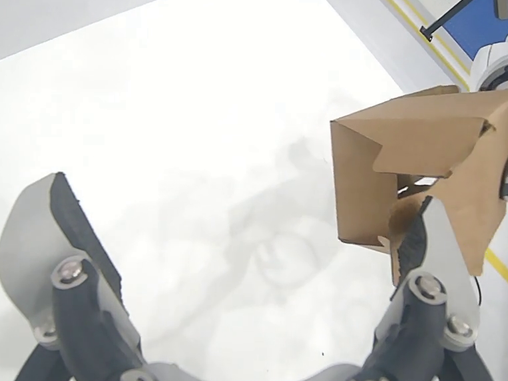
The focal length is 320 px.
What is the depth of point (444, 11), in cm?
247.6
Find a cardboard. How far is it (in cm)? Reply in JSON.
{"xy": [448, 134], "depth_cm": 14.2}
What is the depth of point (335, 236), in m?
0.397
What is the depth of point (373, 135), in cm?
16.4
